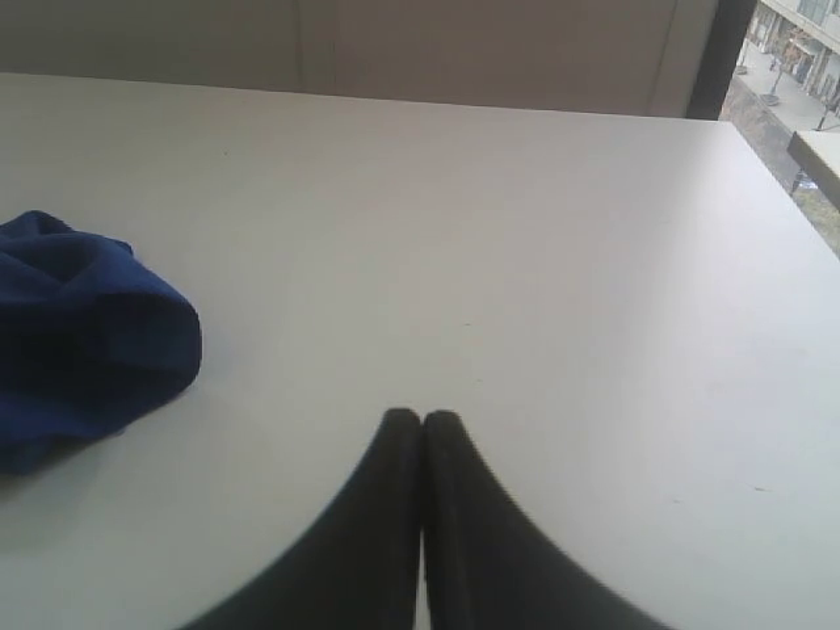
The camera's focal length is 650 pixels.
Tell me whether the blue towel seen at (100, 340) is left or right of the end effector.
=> left
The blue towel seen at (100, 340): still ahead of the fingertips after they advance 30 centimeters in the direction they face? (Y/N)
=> N
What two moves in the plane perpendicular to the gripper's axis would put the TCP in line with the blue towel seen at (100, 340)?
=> left by 15.7 centimeters, then down by 6.8 centimeters
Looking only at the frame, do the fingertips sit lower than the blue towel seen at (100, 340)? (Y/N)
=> Y
